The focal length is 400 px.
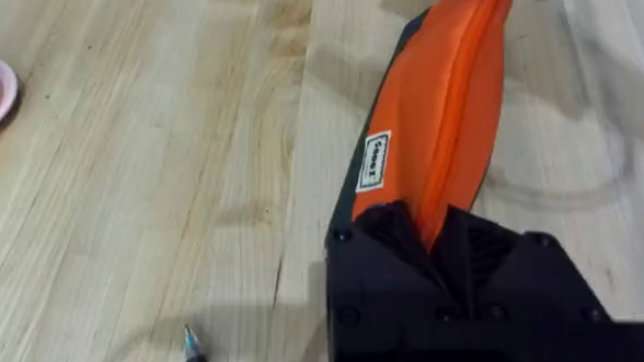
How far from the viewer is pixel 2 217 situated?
26.2 cm

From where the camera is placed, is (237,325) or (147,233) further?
(147,233)

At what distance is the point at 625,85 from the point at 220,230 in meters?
0.335

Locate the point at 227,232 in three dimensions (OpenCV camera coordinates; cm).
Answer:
(-6.2, 3.4, 26.1)

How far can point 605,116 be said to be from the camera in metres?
0.309

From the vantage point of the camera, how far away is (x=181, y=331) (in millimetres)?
235

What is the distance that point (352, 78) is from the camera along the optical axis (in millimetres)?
318

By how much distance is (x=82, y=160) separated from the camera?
281 millimetres

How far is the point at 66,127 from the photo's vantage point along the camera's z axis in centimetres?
29.2

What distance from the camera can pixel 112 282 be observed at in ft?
0.807

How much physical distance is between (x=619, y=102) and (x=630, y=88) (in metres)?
0.020

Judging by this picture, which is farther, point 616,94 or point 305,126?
point 616,94

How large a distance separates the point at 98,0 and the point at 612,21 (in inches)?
17.83

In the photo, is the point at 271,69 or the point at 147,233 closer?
the point at 147,233

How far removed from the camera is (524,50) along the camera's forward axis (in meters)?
0.335

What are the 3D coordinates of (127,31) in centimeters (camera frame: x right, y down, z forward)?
(-16.3, -12.6, 33.4)

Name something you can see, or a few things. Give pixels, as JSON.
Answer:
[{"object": "orange fabric", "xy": [448, 111]}, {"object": "small white label", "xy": [372, 160]}]

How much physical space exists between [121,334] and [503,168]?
0.272 m
